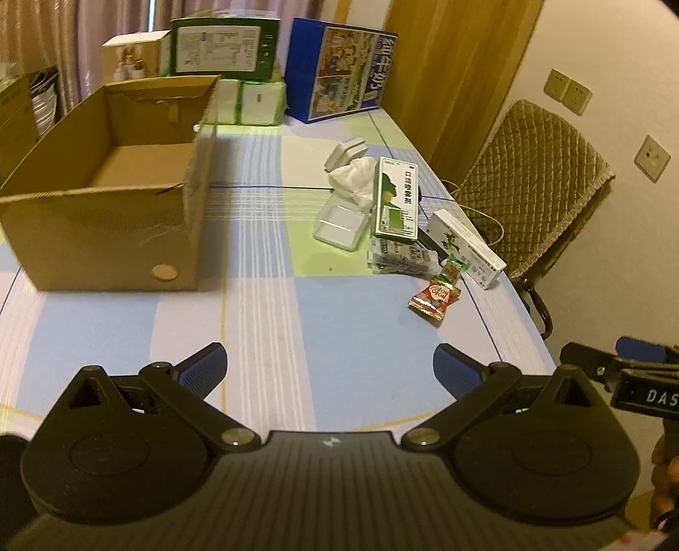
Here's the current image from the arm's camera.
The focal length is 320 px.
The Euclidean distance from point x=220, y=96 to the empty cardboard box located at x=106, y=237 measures 420 millimetres.
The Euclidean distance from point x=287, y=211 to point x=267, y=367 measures 224 millimetres.
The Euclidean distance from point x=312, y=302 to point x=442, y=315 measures 141 millimetres.
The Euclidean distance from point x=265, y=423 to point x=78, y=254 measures 229 millimetres.
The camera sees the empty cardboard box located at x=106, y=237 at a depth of 223 millimetres.
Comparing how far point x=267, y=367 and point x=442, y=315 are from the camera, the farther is point x=442, y=315.
